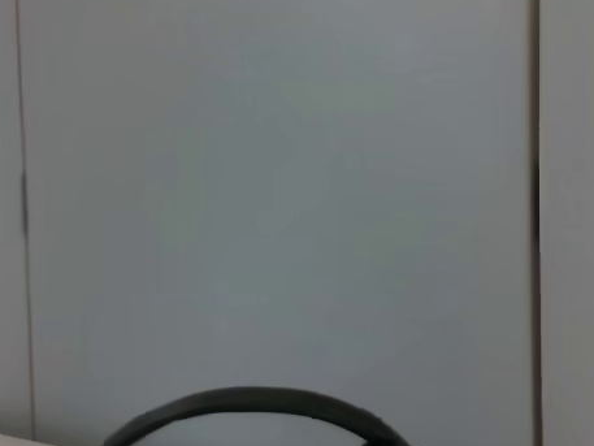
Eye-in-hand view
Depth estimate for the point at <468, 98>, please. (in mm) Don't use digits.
four hundred thirty-four millimetres
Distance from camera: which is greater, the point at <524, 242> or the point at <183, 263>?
the point at <183, 263>
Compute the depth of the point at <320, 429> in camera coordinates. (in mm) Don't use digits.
five hundred seven millimetres
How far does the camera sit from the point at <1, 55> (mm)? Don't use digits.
six hundred two millimetres
